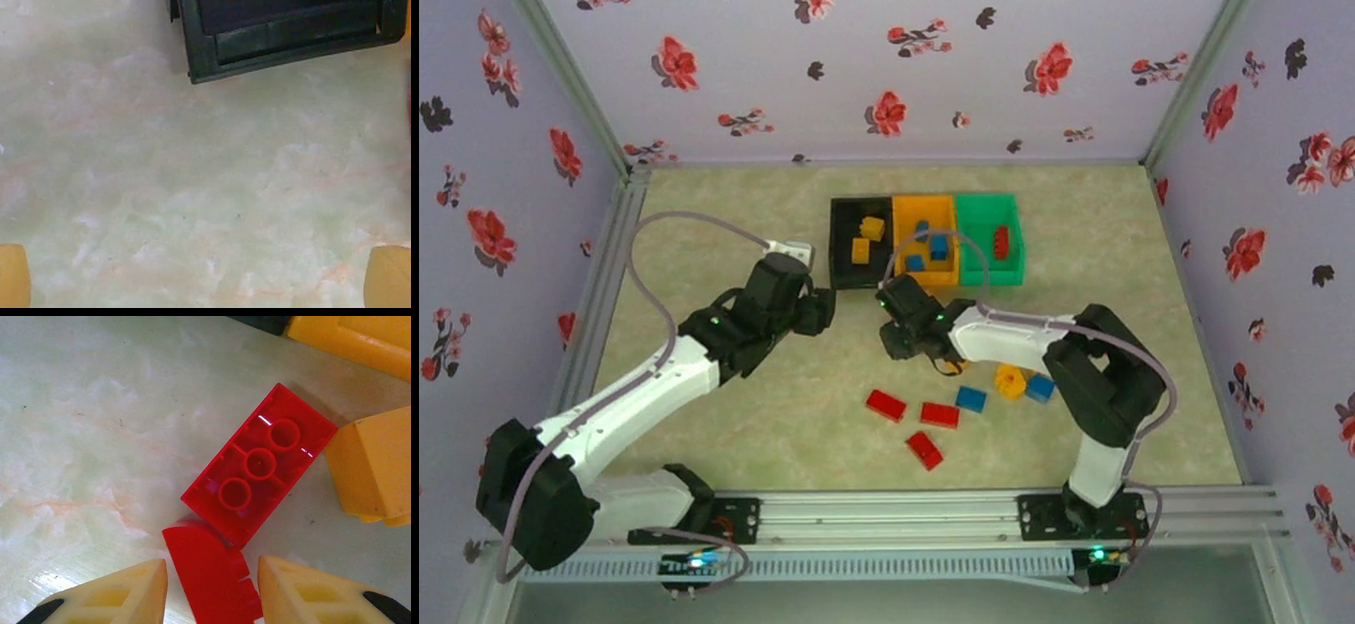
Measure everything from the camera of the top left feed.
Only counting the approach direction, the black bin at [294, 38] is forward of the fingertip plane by 18 cm.
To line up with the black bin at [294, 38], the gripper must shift right.
